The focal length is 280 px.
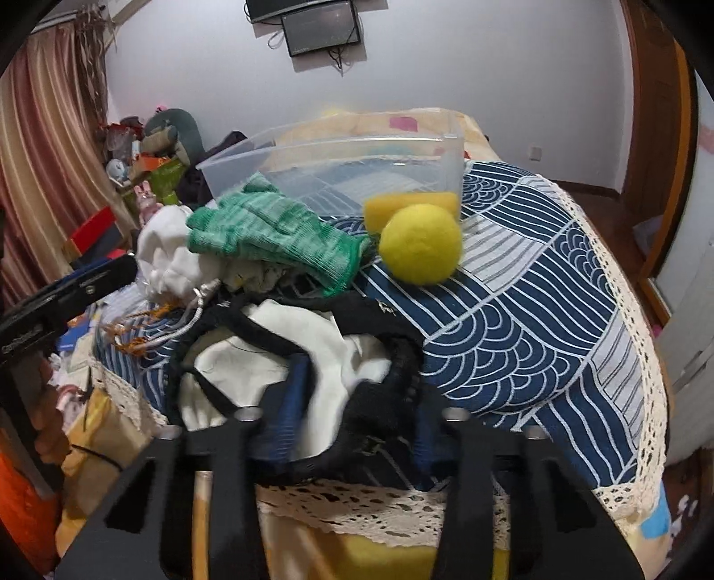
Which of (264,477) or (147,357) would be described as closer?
(264,477)

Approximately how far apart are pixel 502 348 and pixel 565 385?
0.04 m

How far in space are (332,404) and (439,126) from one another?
836mm

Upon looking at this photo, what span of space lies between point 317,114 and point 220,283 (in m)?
1.58

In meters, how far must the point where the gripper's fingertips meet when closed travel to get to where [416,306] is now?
0.05

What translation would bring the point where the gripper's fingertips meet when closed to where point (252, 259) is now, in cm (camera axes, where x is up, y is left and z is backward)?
(5.7, 5.4, -1.7)

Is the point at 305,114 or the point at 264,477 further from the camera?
the point at 305,114

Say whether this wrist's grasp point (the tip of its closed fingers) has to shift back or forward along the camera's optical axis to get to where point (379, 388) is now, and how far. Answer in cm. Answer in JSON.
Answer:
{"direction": "back", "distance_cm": 4.1}

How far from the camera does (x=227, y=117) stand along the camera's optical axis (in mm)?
1352

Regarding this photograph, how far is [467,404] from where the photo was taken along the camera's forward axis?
10.2 centimetres

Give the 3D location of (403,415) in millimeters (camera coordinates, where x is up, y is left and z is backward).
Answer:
(-40, -18, -85)

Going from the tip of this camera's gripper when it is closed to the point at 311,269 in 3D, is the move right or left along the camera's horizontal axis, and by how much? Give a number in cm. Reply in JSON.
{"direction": "left", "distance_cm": 2.2}

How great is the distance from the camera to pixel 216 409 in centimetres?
10.5

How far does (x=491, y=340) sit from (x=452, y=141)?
12.6cm

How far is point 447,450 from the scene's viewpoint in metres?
0.07

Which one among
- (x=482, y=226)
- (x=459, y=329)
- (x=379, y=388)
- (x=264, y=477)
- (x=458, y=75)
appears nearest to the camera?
(x=264, y=477)

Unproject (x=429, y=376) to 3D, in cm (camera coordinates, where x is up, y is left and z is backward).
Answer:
(-3.6, -3.6, -11.6)

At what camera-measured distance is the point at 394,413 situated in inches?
3.27

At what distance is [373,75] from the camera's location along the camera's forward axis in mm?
1144

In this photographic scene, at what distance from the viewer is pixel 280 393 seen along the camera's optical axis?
8.9cm

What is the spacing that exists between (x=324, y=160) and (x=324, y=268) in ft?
0.32

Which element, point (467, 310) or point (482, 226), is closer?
point (467, 310)

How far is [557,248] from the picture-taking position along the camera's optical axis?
6.28 inches

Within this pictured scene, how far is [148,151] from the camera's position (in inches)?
50.85

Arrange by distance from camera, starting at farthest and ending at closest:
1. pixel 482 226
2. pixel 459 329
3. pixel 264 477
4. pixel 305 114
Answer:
pixel 305 114
pixel 482 226
pixel 459 329
pixel 264 477

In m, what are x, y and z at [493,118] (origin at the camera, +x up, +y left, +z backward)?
(1.037, -0.845, -1.202)

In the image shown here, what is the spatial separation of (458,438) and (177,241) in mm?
184
